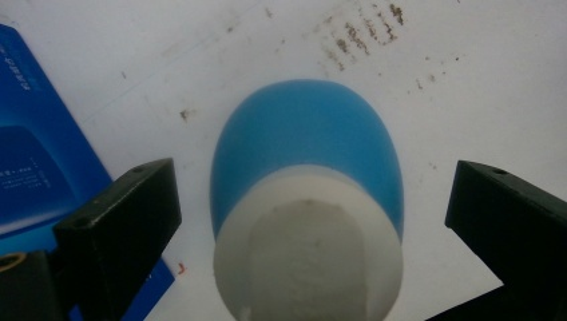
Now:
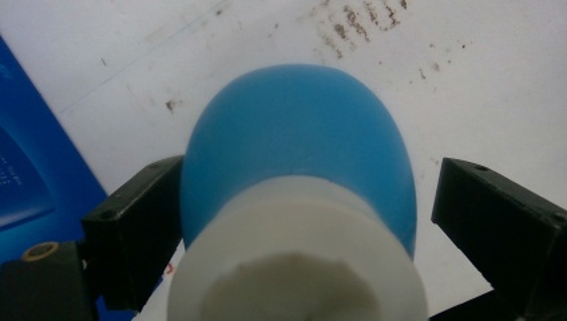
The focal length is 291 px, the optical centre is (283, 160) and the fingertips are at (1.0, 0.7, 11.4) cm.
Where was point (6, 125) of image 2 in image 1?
[36, 133]
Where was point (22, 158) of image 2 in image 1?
[50, 163]
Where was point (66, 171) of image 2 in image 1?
[87, 176]
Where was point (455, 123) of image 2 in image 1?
[451, 130]
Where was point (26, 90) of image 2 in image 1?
[52, 101]
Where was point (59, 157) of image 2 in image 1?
[82, 163]
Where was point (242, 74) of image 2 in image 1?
[257, 88]
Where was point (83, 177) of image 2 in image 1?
[103, 181]
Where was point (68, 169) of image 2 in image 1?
[90, 174]
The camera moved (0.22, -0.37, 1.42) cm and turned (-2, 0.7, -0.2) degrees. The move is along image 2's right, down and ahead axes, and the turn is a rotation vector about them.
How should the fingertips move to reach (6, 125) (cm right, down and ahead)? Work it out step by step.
Same point in image 1: (36, 133)
Lens distortion: small
Corrected for the turn = (36, 133) rotated by (2, -0.7, 0.2) degrees = (29, 121)
Disparity in x = 29 − 6 = 23 px
Pixels from centre = 29 − 283 = -254 px
Depth = (focal length × move right − pixels from centre × move ahead) / disparity = (291 × 0.22 − (-254) × 1.42) / 23 = (64.02 − (-360.68)) / 23 = 424.7 / 23 = 18.5 cm
Right of the camera ≈ -17.8 cm
Down from the camera ≈ -2.3 cm
Offset = (right, down, depth) − fingertips = (-17.8, -2.3, 18.5) − (1.0, 0.7, 11.4) = (-18.8, -3.0, 7.1) cm
Between the fingers? no
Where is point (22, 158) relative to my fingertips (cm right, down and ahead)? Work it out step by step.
Same point in image 1: (50, 163)
Lens distortion: small
Corrected for the turn = (50, 163) rotated by (2, -0.7, 0.2) degrees = (44, 152)
Disparity in x = 44 − 22 = 22 px
Pixels from centre = 44 − 283 = -239 px
Depth = (focal length × move right − pixels from centre × move ahead) / disparity = (291 × 0.22 − (-239) × 1.42) / 22 = (64.02 − (-339.38)) / 22 = 403.4 / 22 = 18.3 cm
Right of the camera ≈ -16.6 cm
Down from the camera ≈ -0.1 cm
Offset = (right, down, depth) − fingertips = (-16.6, -0.1, 18.3) − (1.0, 0.7, 11.4) = (-17.6, -0.8, 6.9) cm
Between the fingers? no
